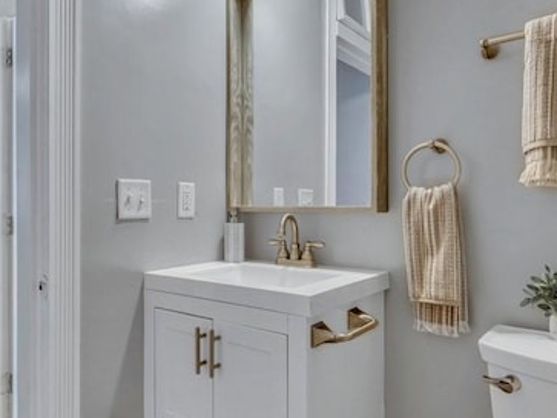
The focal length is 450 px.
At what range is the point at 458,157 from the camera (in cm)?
127

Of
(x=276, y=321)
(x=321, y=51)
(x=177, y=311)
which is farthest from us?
(x=321, y=51)

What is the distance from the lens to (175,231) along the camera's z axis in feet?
4.78

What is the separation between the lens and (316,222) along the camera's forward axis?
1524 millimetres

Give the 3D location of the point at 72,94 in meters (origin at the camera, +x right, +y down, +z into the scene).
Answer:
(-0.55, -0.30, 1.16)

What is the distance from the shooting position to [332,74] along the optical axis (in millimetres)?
1536

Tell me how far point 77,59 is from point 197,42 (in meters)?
0.49

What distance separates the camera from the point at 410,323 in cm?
135

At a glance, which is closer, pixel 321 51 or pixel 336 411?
pixel 336 411

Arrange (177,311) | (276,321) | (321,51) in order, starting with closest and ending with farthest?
(276,321)
(177,311)
(321,51)

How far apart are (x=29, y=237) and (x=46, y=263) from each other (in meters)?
0.10

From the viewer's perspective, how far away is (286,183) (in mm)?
1626

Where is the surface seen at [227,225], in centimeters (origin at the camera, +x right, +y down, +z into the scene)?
(-19, 6, 160)

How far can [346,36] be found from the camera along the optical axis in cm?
149

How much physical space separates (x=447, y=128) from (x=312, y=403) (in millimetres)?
819

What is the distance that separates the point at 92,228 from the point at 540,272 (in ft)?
3.86

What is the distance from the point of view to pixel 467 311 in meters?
1.25

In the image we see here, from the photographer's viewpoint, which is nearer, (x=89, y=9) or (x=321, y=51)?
(x=89, y=9)

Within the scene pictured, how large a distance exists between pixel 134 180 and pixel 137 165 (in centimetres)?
5

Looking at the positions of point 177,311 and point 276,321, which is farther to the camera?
point 177,311

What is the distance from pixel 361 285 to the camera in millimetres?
1238

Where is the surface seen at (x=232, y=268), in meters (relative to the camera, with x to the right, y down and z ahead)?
(-0.16, 0.20, 1.54)

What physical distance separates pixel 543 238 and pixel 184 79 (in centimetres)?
115
